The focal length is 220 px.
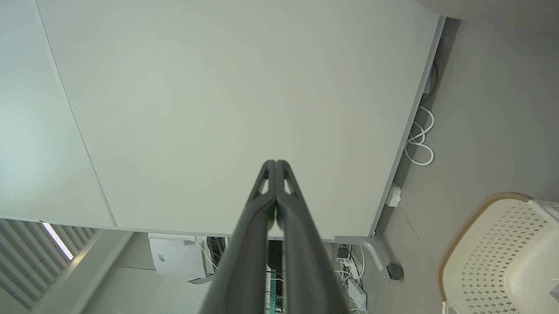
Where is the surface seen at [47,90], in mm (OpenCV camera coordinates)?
(-765, -216, 670)

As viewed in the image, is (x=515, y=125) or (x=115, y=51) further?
(x=115, y=51)

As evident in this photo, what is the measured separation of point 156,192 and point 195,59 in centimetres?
56.6

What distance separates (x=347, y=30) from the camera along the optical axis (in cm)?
59.3

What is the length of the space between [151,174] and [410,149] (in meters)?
1.02

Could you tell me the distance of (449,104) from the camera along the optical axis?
635 millimetres

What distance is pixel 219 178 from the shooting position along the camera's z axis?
0.84m

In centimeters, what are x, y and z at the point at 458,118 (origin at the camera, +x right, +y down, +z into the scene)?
(52.4, -10.7, 59.9)

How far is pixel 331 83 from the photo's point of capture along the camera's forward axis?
26.07 inches

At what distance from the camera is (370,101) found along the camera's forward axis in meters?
0.69

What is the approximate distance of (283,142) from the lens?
76.1 centimetres

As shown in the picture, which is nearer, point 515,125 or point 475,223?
point 475,223

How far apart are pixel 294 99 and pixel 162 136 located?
0.48m

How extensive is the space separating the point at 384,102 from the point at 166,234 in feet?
3.80

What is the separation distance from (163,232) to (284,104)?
82.2 centimetres

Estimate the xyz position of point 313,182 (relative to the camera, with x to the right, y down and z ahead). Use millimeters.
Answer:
(142, 104, 843)

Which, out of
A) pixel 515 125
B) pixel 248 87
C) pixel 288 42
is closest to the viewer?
pixel 515 125

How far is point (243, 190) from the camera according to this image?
86.3cm

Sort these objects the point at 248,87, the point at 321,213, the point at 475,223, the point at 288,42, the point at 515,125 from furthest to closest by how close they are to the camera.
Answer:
the point at 321,213 → the point at 248,87 → the point at 288,42 → the point at 515,125 → the point at 475,223

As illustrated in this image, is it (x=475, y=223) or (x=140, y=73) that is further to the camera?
(x=140, y=73)

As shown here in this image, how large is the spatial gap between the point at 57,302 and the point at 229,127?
8.626ft

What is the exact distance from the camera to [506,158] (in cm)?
45.9

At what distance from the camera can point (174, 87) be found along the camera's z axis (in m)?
0.67
